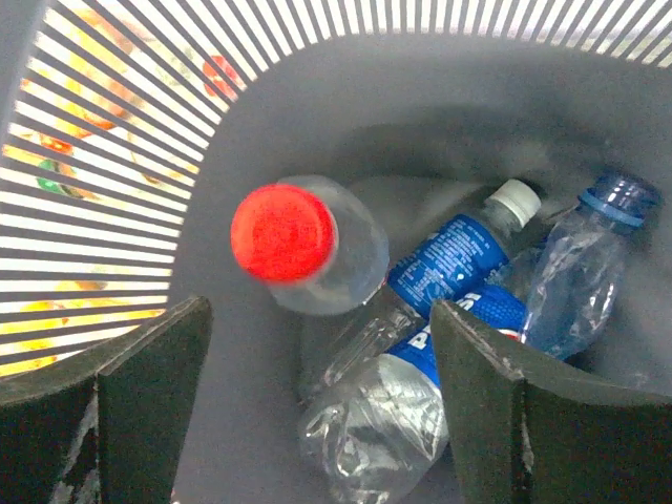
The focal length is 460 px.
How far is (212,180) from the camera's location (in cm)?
19.2

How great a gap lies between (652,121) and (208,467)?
23.7 centimetres

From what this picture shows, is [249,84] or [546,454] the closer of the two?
[546,454]

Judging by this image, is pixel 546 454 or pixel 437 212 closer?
pixel 546 454

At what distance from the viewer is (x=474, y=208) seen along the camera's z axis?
0.342 meters

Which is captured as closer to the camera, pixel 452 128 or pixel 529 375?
pixel 529 375

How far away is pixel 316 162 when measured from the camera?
0.257m

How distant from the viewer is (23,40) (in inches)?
4.01

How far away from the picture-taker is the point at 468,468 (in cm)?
10.9

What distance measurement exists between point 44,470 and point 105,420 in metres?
0.017

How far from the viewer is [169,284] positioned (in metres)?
0.186

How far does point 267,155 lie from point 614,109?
15.2 cm

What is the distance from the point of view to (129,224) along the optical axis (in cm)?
39.8

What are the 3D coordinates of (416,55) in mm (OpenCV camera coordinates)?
(33, -82, 188)

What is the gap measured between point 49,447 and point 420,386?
0.588 ft

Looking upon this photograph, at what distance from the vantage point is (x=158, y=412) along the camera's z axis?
108 millimetres

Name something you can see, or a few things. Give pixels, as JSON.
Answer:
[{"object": "blurred red-capped bottle", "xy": [306, 242]}]

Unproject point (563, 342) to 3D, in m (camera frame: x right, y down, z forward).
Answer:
(0.115, 0.046, 0.230)
